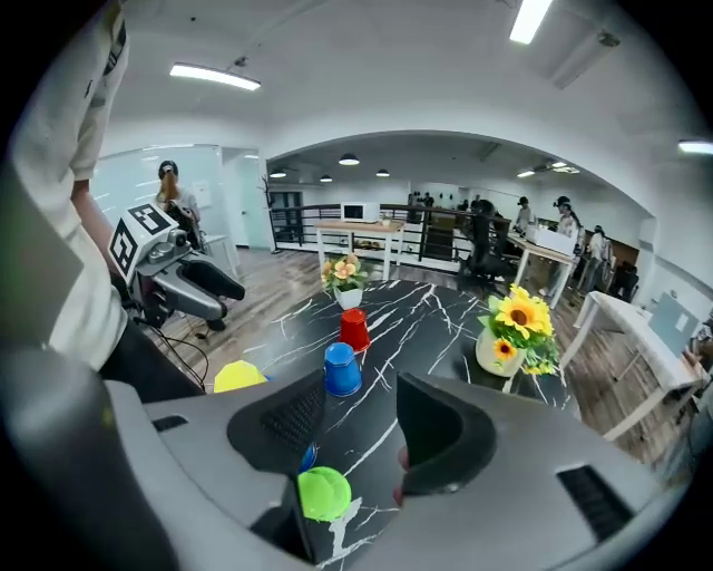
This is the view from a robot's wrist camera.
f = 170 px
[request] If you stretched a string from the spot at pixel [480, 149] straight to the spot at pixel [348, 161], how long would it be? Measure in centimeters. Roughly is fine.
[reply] 348 cm
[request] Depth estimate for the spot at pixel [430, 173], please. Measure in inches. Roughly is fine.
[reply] I'd say 147 in.
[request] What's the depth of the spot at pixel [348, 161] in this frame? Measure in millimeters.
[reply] 3711 mm from the camera.
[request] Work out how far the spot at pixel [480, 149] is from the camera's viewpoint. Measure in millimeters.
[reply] I'd say 3003 mm.
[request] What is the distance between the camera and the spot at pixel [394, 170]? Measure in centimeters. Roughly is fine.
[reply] Around 392 cm.
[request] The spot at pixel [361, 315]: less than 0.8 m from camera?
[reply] Yes
